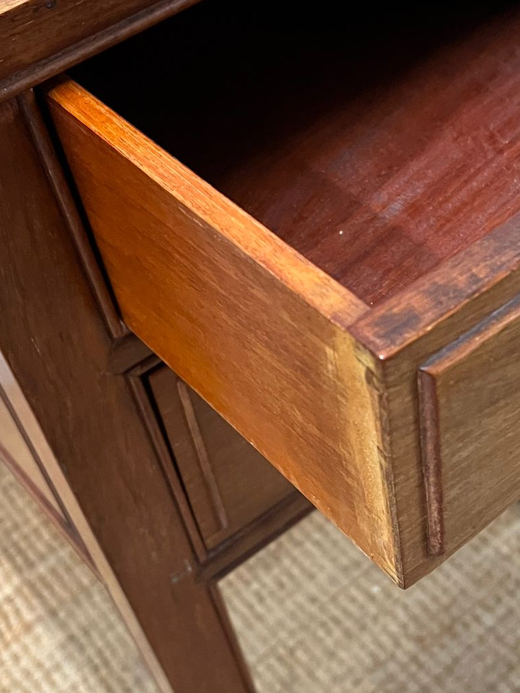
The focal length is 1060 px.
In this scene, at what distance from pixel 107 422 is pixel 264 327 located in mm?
157

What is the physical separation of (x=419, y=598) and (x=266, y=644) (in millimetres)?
137

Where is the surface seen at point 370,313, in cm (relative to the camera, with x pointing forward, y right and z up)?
(26, 3, 1)

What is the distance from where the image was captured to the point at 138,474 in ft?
1.54

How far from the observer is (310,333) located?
0.28 meters

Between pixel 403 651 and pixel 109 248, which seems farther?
pixel 403 651

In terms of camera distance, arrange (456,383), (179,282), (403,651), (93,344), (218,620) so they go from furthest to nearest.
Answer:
(403,651), (218,620), (93,344), (179,282), (456,383)

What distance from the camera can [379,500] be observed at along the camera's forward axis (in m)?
0.31

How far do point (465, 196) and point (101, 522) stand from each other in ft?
0.69

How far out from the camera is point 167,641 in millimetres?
542

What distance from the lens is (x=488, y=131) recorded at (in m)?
0.47

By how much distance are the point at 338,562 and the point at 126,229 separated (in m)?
0.64

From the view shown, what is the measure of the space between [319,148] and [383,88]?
0.05m

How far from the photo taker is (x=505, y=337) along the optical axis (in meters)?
0.28

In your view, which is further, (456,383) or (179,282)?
(179,282)

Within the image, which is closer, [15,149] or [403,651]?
[15,149]

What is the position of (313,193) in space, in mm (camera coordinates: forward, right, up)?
(454, 23, 65)

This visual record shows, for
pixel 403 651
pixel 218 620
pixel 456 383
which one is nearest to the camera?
pixel 456 383

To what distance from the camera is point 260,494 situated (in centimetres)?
54

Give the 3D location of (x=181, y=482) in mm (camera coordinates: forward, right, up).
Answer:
(495, -36, -63)

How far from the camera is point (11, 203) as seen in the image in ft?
1.16

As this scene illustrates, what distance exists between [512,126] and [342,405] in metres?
0.23

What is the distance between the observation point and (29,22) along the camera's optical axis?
317mm
